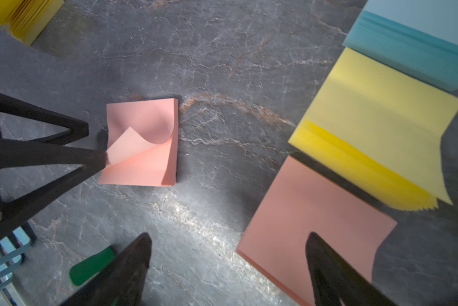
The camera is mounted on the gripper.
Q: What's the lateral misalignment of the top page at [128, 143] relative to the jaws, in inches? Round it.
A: Looks like 4 in to the left.
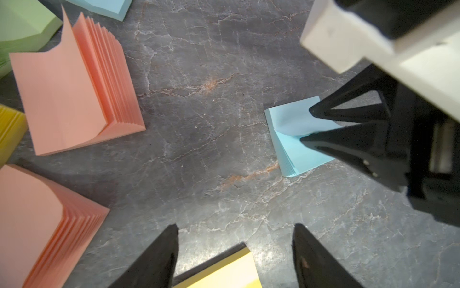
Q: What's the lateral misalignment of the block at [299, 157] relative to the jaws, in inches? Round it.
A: Looks like 3 in to the right.
